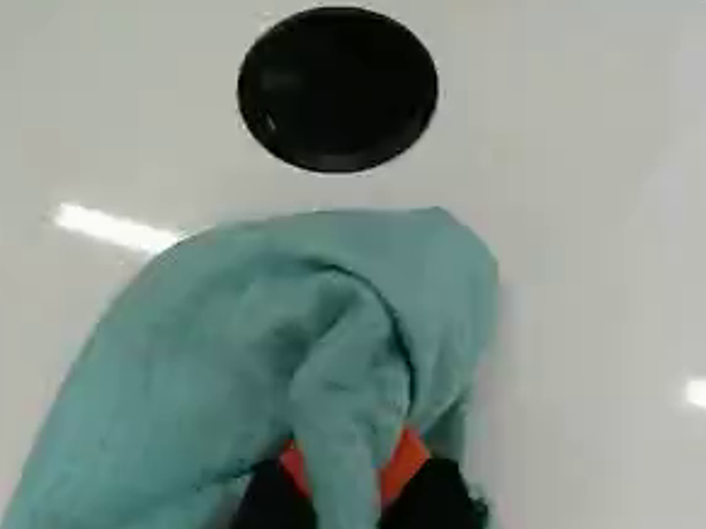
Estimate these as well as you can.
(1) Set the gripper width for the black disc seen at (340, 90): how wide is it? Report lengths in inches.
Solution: Approximately 3.5 inches
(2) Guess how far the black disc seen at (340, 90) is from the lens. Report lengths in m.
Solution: Approximately 0.258 meters
